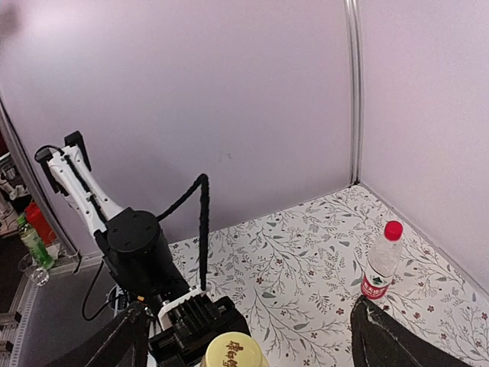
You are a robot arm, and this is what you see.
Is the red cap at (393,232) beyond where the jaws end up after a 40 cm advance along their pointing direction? no
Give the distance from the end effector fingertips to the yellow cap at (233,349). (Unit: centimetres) 3.7 cm
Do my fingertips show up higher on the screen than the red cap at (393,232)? no
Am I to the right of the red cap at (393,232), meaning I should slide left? no
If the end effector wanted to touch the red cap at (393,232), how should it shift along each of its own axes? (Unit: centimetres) 23.8 cm right, 14.4 cm down, 23.7 cm forward
